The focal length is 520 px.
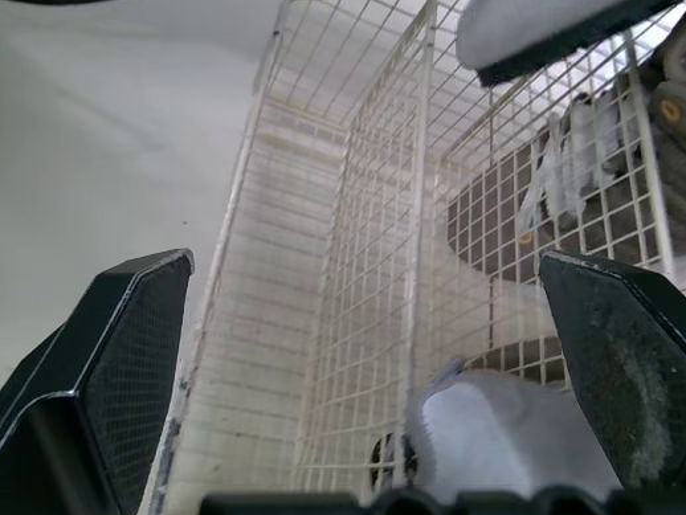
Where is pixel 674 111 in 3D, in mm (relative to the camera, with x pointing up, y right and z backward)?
(47, 106, -166)

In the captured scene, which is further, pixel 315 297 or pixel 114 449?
pixel 315 297

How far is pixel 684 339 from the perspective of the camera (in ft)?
0.213

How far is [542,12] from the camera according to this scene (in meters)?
0.155

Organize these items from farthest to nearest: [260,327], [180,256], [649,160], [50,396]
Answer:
1. [260,327]
2. [649,160]
3. [180,256]
4. [50,396]

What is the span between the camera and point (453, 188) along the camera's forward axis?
1.144 feet

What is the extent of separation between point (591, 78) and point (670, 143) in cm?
7.3

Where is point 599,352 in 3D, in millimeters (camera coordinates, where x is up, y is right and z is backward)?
(-15, 41, -82)

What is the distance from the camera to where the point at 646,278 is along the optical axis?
0.076m

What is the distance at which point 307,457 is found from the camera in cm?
25.6

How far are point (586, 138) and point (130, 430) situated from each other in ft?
0.709

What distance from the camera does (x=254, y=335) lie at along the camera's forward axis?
0.270 m

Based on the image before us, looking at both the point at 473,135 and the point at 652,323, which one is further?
the point at 473,135

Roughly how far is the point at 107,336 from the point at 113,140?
0.252 meters

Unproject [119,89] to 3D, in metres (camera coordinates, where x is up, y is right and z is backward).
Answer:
(0.098, -0.130, -0.296)

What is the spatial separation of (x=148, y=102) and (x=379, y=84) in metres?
0.139

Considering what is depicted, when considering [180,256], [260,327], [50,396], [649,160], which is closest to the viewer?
[50,396]

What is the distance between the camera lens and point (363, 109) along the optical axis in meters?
0.346

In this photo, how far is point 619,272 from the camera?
7.8 cm

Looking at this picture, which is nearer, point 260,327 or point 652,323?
point 652,323

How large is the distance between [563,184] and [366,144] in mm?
141

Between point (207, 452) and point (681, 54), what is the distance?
24.7 cm

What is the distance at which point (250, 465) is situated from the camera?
9.71 inches
